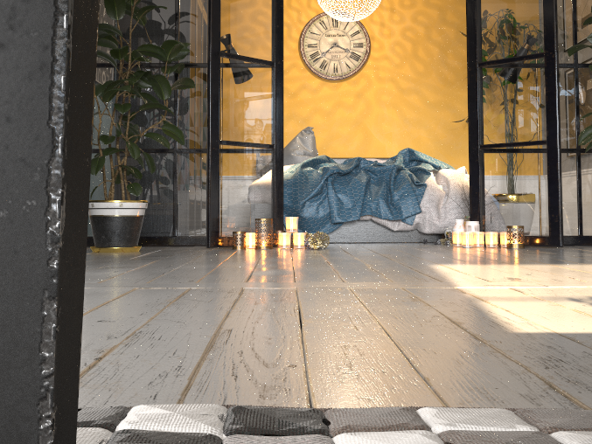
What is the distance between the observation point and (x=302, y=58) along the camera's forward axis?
25.6 feet

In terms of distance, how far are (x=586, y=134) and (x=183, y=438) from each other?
448 cm

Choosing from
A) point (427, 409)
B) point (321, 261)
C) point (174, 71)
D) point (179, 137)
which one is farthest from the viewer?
point (174, 71)

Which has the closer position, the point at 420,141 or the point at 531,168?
the point at 531,168

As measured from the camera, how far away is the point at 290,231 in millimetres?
4785

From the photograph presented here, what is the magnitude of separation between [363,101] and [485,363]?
22.3ft

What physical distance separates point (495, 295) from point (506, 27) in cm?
334

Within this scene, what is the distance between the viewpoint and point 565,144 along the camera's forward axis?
5194 millimetres

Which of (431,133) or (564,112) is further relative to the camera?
(431,133)

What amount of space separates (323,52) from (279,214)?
3.14 meters

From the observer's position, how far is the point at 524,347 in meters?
1.31

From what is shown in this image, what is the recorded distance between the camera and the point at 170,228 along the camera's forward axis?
5163 millimetres

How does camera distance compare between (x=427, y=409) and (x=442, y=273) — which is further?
(x=442, y=273)

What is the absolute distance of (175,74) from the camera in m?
5.14

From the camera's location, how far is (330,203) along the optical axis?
5528 mm

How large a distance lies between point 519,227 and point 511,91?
2.98 ft

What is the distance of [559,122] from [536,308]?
3196 millimetres

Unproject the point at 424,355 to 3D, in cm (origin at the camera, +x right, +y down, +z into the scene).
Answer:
(20, 21, 124)

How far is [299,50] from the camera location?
7.81 meters

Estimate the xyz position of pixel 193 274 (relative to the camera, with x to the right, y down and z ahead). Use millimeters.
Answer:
(-378, 190, 2887)

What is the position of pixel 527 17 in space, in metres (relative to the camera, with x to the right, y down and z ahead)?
(1.49, -1.31, 4.87)

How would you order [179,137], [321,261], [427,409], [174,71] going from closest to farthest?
1. [427,409]
2. [321,261]
3. [179,137]
4. [174,71]

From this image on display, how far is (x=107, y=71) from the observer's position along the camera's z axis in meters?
5.14
